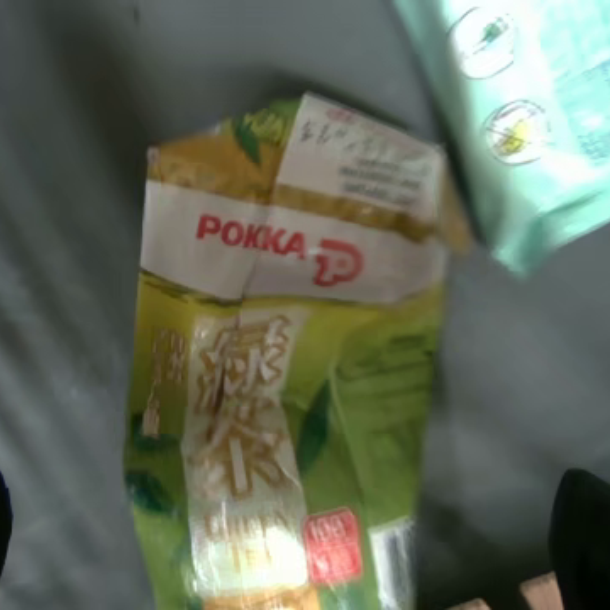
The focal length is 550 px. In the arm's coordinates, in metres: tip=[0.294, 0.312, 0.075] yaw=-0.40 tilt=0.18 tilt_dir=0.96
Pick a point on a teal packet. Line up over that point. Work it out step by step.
Teal packet: at (605, 95)
Where the gripper would land: (264, 438)
Gap right in the image ≈ 0.067 m
Gap up in the image ≈ 0.071 m
Image right, in the arm's axes = (cos(yaw), sin(yaw)) = (cos(-0.40), sin(-0.40)) = (0.921, -0.389)
Image up, in the arm's axes = (-sin(yaw), cos(yaw)) = (0.389, 0.921)
Move = gap right · image right + gap up · image up = 0.067 · (0.921, -0.389) + 0.071 · (0.389, 0.921) = (0.089, 0.039) m
Goal = tip + move = (0.294, 0.312) + (0.089, 0.039) = (0.383, 0.351) m
Distance to move = √(0.089² + 0.039²) = 0.097 m
Lined up before the move (within 0.02 m)? 0.097 ≥ 0.02, so no
